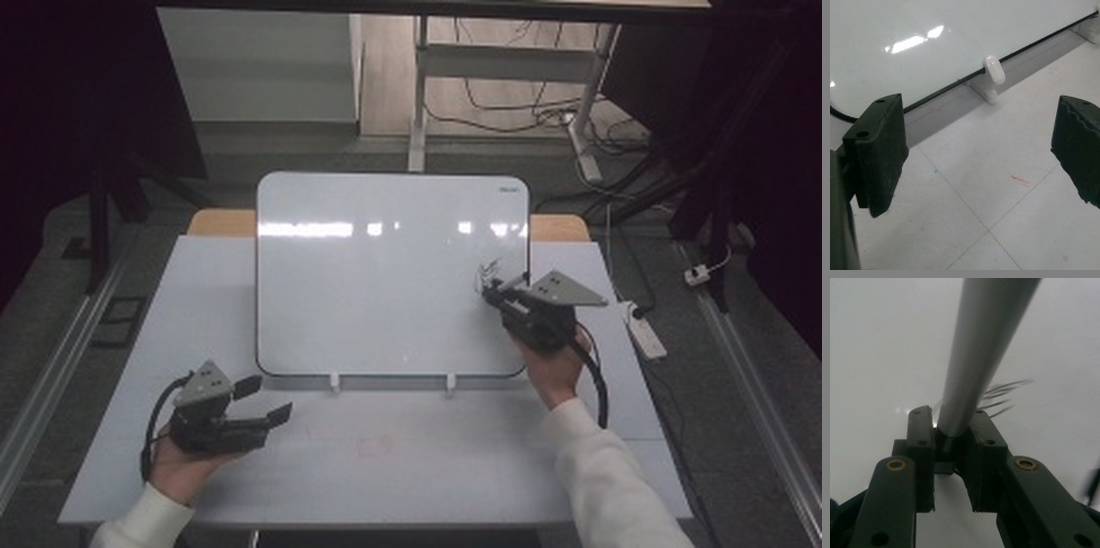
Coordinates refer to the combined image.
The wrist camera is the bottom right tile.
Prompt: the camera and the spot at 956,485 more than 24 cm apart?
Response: no

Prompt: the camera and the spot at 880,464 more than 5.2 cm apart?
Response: yes

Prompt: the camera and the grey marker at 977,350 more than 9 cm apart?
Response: no

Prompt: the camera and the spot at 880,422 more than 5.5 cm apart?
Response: yes

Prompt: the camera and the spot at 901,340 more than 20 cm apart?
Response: no

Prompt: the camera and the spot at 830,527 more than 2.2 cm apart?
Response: yes

